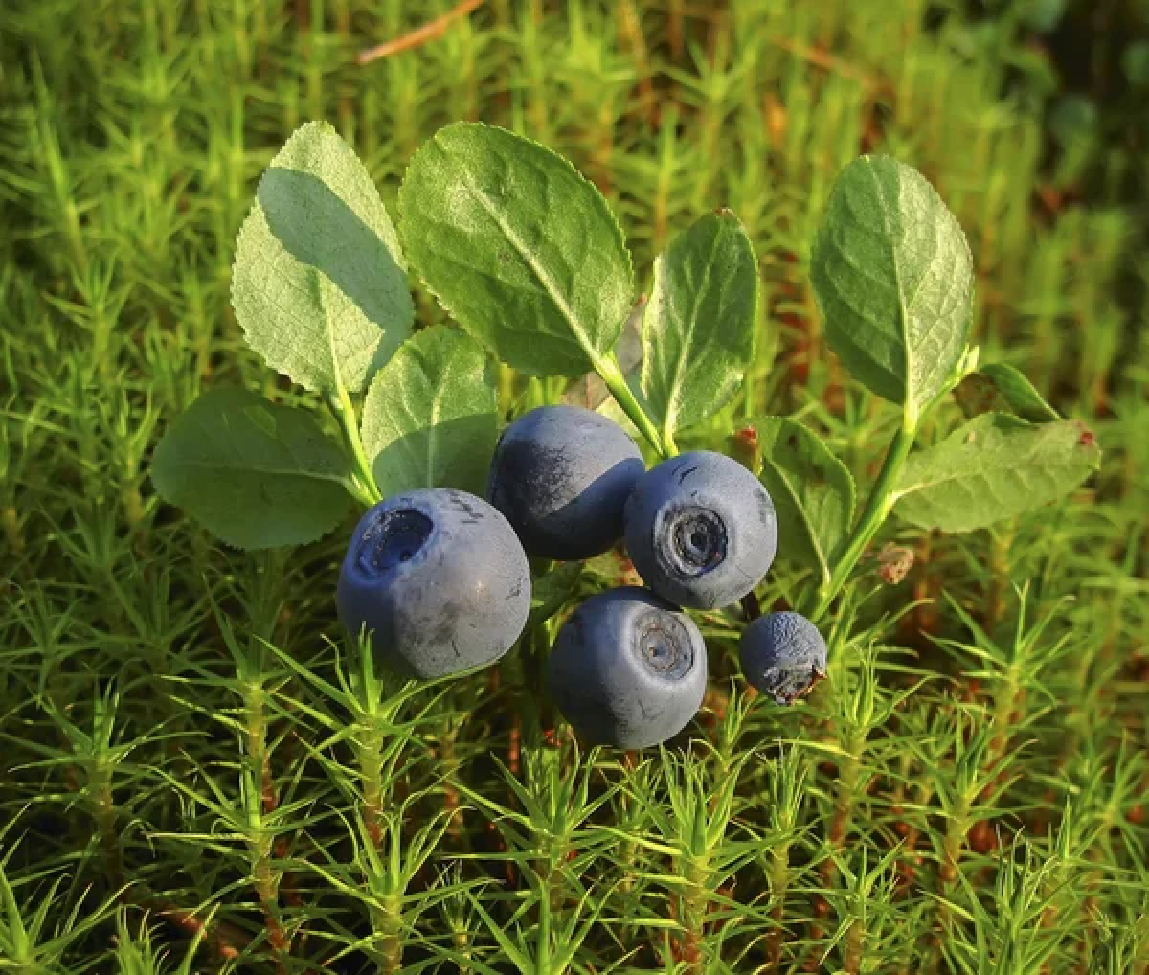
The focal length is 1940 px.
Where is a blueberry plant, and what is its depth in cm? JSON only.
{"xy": [583, 460], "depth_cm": 9.1}
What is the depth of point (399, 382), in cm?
9.5
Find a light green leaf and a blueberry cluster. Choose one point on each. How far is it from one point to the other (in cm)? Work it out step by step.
Light green leaf: at (320, 267), depth ≈ 9.7 cm
Blueberry cluster: at (581, 514), depth ≈ 9.1 cm
Offset in the image plane ≈ 1.8 cm
Depth offset = 9.7 − 9.1 = 0.6 cm
Straight-line distance = √(offset in the image plane² + depth offset²) = √(1.8² + 0.6²) = 1.9 cm
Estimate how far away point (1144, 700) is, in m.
0.12
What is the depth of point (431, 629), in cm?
8.6
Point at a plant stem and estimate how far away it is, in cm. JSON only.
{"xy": [870, 516], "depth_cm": 9.8}
